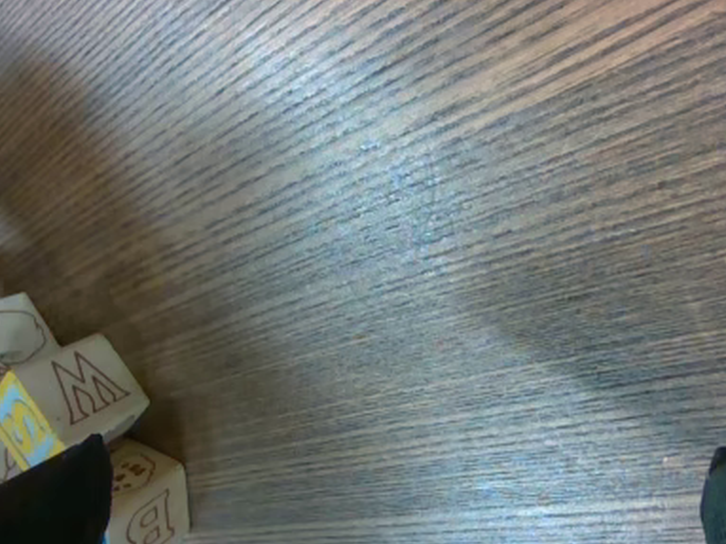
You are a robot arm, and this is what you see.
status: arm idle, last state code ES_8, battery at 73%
> How far does the camera sit from the letter cubes near (44, 400)? Tell me briefly.
Depth: 18.2cm.
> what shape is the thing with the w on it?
a cube
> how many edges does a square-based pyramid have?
eight edges
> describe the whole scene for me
a few pale wooden blocks with letters and pictures on them are bunched together at the lower left, on a brown surface with streaky wood grain. dark gripper tips poke in at the bottom left and right edges. the rest of the surface is empty, with some soft shadows and a bluish shine.
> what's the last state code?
the last state code is ES_8.
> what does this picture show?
a close view of a wood-grain surface with some lettered toy blocks in the lower left corner and dark gripper tips at the edges.
> How much distance separates the camera from point (249, 192)? Answer in a sentence.
It's 15.7cm away.
